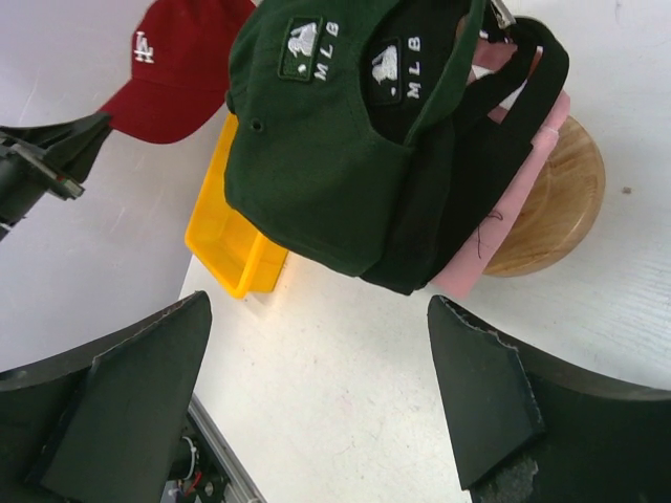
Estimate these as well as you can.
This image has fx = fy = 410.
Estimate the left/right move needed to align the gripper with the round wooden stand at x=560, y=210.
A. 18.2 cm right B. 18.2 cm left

A

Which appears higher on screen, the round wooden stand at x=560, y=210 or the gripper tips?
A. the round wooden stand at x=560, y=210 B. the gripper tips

A

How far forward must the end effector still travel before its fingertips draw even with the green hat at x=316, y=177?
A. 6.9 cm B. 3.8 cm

A

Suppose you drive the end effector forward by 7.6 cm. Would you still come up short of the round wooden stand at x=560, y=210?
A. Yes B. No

A

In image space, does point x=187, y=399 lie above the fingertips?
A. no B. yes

A

